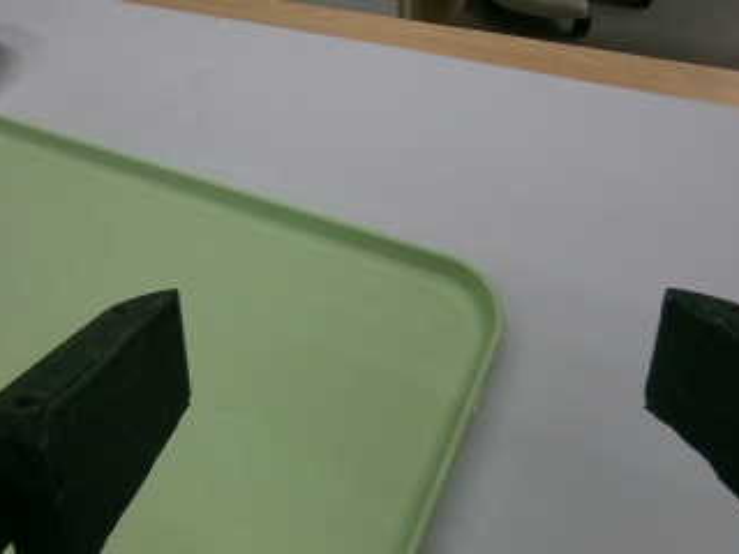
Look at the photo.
(1) Tell me by how much the spot at pixel (682, 160) is farther from the camera than the spot at pixel (366, 506). A rough figure will do.
Solution: The gap is 11 cm.
(2) Tell me by how much the spot at pixel (232, 47) is farther from the camera than the spot at pixel (266, 349). A rough figure will do.
Solution: The gap is 19 cm.
(3) Tell me by how much the spot at pixel (479, 195) is farther from the camera than the spot at pixel (158, 502). A rough figure will do.
Solution: The gap is 10 cm.
(4) Find the depth of the spot at pixel (684, 153). A rough figure will do.
Solution: Looks like 29 cm.
(5) So how far is the spot at pixel (682, 160) from the spot at pixel (232, 47)? A rough figure will do.
Solution: 33 cm
(6) How far do you reckon the spot at pixel (158, 502) is from the spot at pixel (479, 195)? A rough figure will do.
Solution: It comes to 21 cm.
